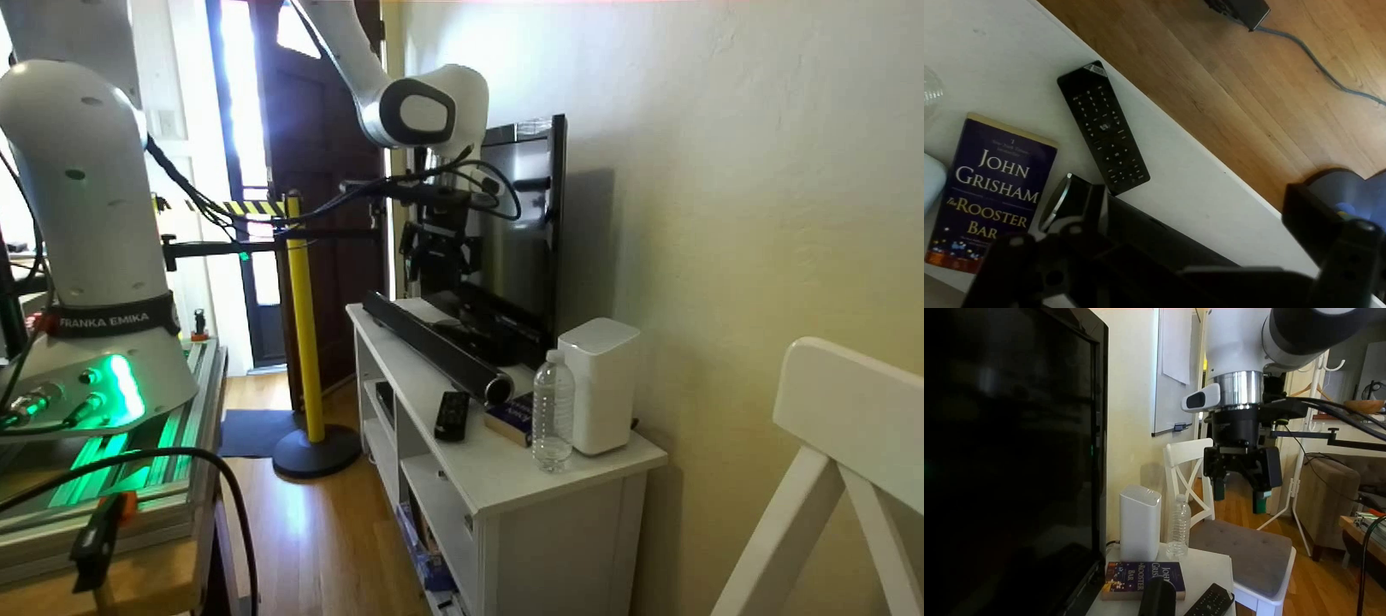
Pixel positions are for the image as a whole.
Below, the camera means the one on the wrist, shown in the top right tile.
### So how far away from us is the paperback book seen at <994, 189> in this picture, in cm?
38.6 cm

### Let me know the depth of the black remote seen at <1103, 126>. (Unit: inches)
15.3 in

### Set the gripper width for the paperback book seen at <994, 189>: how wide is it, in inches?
4.1 in

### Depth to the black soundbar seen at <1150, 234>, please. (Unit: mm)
416 mm

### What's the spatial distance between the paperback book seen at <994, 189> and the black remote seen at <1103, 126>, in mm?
148 mm

